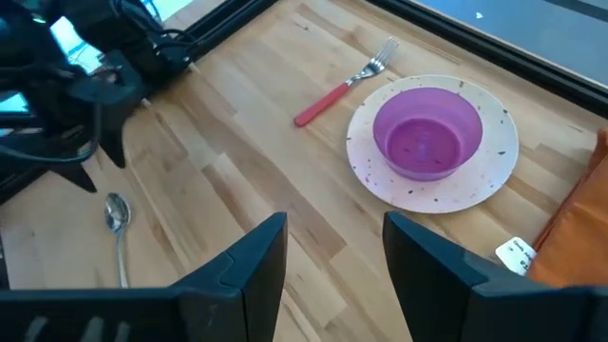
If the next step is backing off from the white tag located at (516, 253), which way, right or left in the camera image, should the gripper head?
left
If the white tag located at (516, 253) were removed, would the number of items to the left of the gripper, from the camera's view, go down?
no
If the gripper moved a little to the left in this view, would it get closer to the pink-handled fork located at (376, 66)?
no
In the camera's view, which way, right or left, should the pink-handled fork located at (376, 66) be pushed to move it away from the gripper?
right
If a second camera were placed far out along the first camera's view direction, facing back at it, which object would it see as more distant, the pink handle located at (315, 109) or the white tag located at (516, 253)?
the white tag
